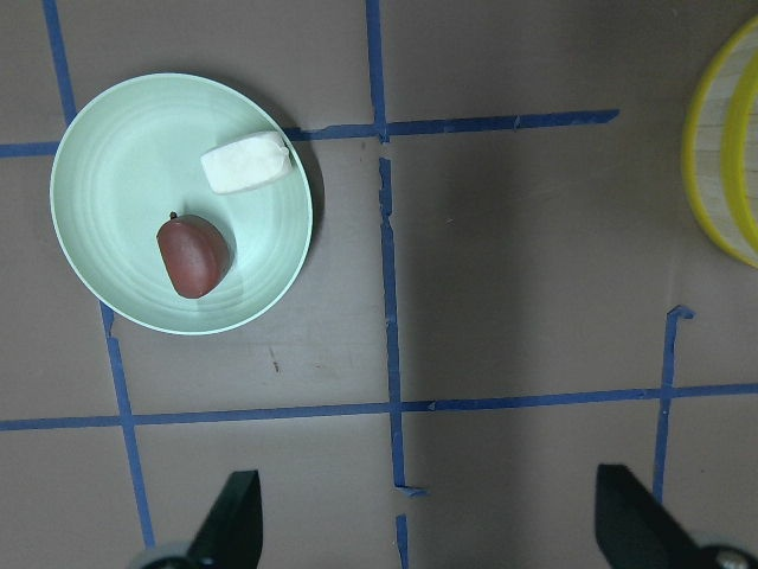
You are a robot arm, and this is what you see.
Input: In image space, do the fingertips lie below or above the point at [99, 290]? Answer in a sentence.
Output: In the image, the fingertips are below the point at [99, 290].
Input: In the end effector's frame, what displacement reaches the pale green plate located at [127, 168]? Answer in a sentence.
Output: Relative to the gripper's fingertips, the pale green plate located at [127, 168] is positioned 0.22 meters left, 0.12 meters up and 0.29 meters forward.
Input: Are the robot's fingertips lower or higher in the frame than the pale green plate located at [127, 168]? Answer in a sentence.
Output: In the frame, the robot's fingertips appear lower than the pale green plate located at [127, 168].
